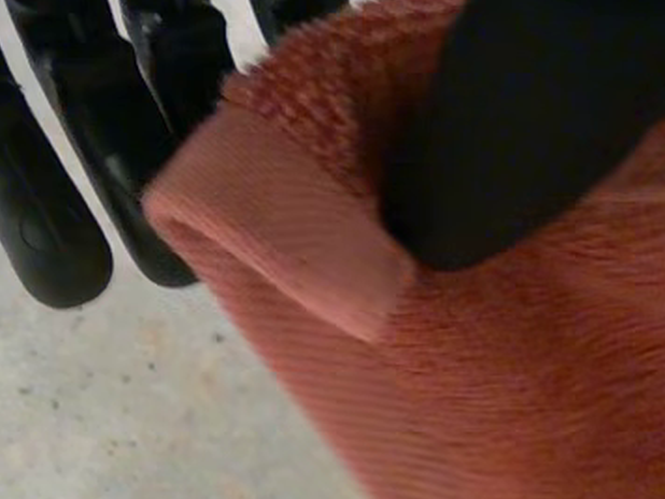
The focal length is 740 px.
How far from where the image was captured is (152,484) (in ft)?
1.80

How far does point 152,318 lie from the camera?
61.4 centimetres

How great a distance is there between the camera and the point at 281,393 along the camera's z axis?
21.92 inches

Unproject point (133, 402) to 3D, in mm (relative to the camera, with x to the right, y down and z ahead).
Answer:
(-163, 126, 585)

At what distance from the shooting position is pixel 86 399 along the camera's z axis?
1.959ft

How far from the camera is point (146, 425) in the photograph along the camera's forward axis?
0.57m

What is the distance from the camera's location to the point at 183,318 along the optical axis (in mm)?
605

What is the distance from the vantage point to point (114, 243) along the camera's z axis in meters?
0.66

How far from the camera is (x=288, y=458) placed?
53.1cm

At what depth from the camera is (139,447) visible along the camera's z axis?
1.858 feet
